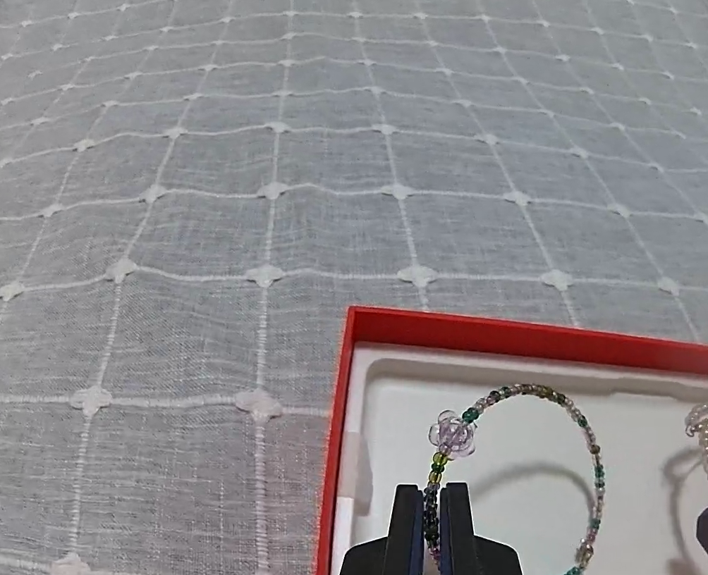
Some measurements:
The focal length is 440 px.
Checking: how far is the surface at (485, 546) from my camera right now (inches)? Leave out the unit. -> 3.4
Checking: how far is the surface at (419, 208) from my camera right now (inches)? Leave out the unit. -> 11.0
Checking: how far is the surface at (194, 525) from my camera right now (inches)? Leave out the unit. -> 6.2
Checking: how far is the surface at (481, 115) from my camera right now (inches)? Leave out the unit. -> 14.8
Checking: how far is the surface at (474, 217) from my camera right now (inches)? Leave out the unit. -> 11.0
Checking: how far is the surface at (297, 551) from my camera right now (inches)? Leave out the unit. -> 6.1
